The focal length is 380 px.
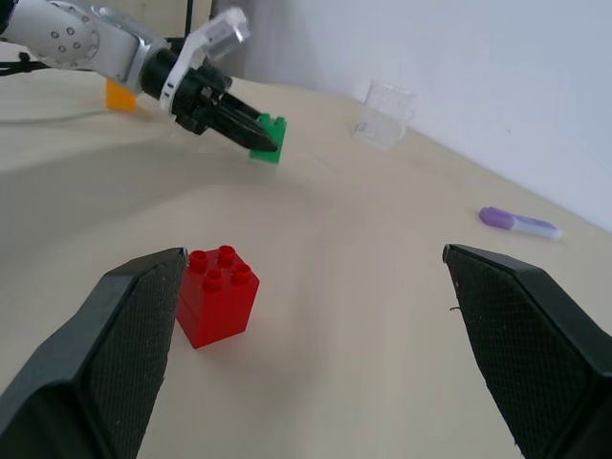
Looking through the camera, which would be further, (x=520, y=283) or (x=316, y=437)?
(x=316, y=437)

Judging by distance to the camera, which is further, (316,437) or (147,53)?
(147,53)

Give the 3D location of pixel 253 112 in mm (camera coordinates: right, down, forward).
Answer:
(-47, -118, 380)

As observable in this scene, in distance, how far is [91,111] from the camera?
415mm

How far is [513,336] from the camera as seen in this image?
0.073m

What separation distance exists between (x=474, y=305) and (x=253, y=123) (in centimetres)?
32.1

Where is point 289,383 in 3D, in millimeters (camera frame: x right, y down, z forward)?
(-6, 79, 192)

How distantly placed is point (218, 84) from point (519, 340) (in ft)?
1.120

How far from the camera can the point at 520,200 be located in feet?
1.992

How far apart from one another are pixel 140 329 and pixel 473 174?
0.694 metres

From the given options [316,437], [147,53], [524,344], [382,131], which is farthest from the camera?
[382,131]

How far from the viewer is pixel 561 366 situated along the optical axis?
61mm

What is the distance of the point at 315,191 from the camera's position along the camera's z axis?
0.407 metres

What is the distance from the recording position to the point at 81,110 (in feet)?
1.348

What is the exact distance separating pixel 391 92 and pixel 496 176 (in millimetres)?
276

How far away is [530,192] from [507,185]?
4.6 centimetres

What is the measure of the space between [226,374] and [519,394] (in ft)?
0.478

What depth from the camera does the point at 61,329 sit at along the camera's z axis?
0.202ft

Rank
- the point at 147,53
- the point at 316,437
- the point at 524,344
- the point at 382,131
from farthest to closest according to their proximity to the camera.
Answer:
the point at 382,131 → the point at 147,53 → the point at 316,437 → the point at 524,344

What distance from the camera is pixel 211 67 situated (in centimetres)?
35.5

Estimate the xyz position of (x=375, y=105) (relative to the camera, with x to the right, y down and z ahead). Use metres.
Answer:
(0.121, -0.200, 0.611)

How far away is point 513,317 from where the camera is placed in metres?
0.073

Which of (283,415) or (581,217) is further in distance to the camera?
(581,217)
